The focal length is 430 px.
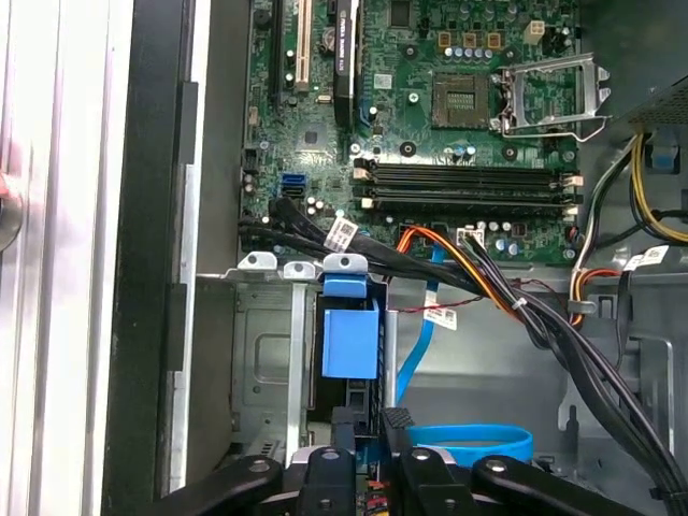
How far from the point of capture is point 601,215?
1.038ft

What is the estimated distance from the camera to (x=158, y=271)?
151 millimetres

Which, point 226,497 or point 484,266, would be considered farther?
point 484,266

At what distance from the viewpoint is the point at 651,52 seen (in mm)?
247

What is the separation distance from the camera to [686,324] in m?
0.207

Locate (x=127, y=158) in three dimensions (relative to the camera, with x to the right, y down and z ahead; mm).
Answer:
(-77, -38, 153)

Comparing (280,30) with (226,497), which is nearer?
(226,497)

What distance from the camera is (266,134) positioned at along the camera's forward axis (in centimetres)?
31.3

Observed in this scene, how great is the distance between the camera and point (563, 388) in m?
0.317

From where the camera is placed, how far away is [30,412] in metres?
0.323

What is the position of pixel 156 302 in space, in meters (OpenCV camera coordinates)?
(-0.065, 0.014, 0.150)

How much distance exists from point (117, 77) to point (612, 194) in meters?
0.395

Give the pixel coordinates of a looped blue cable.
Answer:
[473, 439]

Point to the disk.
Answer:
[349,342]

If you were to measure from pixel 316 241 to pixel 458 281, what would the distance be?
8.8 centimetres

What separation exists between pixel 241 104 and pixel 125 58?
0.122m

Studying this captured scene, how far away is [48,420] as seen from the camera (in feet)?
1.059

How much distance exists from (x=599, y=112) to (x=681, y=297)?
0.147m

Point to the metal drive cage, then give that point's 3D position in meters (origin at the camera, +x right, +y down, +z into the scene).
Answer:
(270, 356), at (-0.053, 0.070, 0.318)

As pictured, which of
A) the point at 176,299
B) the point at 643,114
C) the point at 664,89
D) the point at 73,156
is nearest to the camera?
the point at 176,299
